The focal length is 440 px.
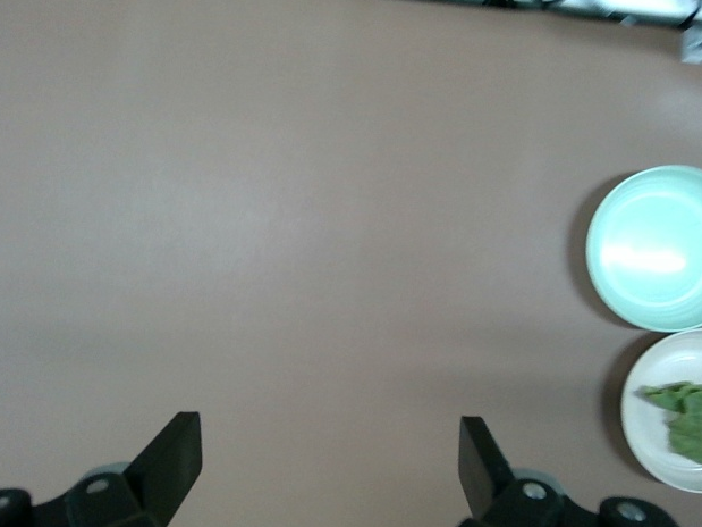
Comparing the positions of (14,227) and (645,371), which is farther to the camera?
(14,227)

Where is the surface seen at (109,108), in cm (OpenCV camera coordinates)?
(-30.7, -19.7, 56.3)

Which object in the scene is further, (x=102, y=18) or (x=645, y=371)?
(x=102, y=18)

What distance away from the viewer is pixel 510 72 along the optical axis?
0.549 meters

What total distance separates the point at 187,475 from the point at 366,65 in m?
0.526

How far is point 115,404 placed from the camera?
0.559 metres

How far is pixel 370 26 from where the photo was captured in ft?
1.820

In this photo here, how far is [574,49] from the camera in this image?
0.547 meters

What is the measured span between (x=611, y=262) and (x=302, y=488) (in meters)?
0.479

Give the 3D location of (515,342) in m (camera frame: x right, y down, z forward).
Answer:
(0.206, 0.099, 0.545)

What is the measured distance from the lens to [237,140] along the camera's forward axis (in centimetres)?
55.8

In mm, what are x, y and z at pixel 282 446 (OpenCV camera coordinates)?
(-86, 232, 552)

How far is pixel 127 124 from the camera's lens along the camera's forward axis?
1.845 ft

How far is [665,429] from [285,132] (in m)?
0.603

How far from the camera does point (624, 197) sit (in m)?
0.530

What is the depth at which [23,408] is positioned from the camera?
563 mm

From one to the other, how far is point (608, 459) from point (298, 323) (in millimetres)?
426

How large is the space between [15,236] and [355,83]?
18.72 inches

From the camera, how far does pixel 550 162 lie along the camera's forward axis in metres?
0.546

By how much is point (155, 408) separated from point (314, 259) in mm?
278
